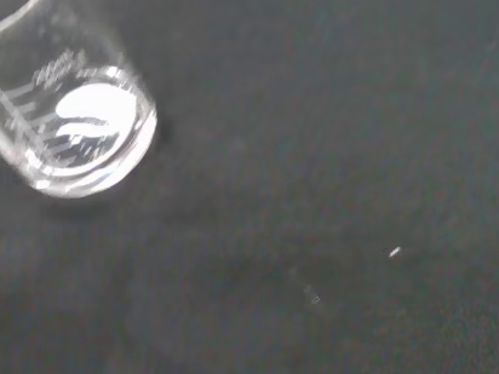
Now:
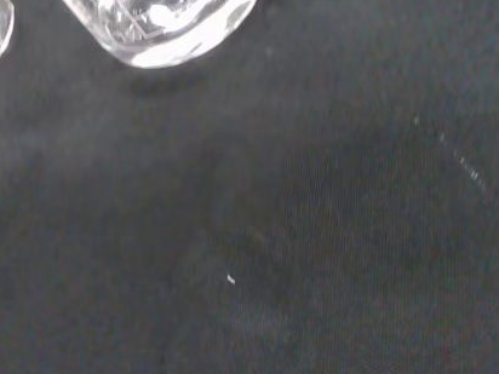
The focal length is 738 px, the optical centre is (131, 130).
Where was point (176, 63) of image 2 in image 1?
[86, 194]
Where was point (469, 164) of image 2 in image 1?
[313, 292]
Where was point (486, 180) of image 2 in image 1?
[323, 305]
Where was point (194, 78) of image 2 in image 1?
[102, 208]
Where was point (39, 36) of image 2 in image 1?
out of view
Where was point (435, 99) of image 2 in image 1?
[287, 239]
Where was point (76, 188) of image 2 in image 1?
[5, 302]
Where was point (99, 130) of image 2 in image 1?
[22, 250]
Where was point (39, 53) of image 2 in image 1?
out of view
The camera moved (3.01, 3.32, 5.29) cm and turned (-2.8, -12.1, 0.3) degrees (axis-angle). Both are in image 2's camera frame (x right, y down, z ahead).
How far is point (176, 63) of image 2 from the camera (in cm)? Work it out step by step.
In image 1: (86, 194)
Lens distortion: small
Corrected for the turn = (86, 194) rotated by (2.8, 12.1, -0.3) degrees = (243, 158)
Parallax in y = 158 - 63 = 95 px
Pixels from centre = 158 - 130 = 28 px
Depth = (focal length × move down - pixels from centre × move ahead) / parallax = (738 × 3.32 - 28 × 5.29) / 95 = (2450.16 - 148.12) / 95 = 2302.04 / 95 = 24.2 cm
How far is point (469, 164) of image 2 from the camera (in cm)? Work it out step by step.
In image 1: (313, 292)
Lens distortion: small
Corrected for the turn = (313, 292) rotated by (2.8, 12.1, -0.3) degrees = (488, 264)
Parallax in y = 264 - 164 = 100 px
Pixels from centre = 264 - 130 = 134 px
Depth = (focal length × move down - pixels from centre × move ahead) / parallax = (738 × 3.32 - 134 × 5.29) / 100 = (2450.16 - 708.86) / 100 = 1741.3 / 100 = 17.4 cm
